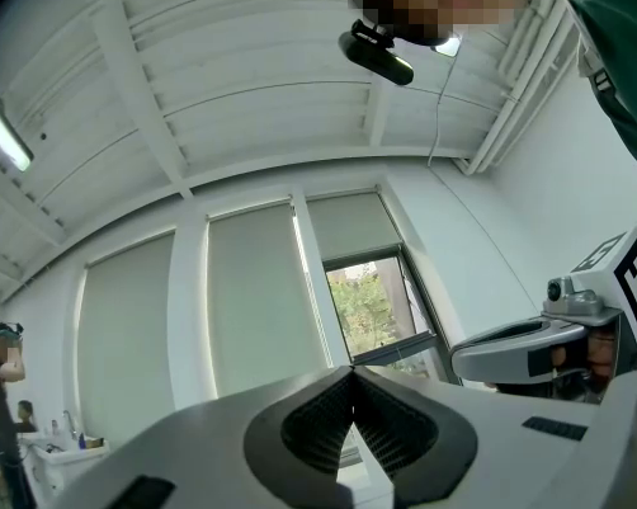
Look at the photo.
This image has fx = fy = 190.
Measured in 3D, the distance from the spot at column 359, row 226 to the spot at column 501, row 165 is 1.83 meters.
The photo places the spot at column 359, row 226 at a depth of 1.47 meters.
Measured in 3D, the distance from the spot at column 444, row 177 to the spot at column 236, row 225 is 1.89 meters.
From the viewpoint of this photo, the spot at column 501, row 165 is 1.45 meters away.
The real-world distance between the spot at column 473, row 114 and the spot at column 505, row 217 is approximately 1.04 meters.
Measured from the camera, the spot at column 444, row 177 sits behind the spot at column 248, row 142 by 0.25 meters.
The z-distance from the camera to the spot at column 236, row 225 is 1.48 meters.
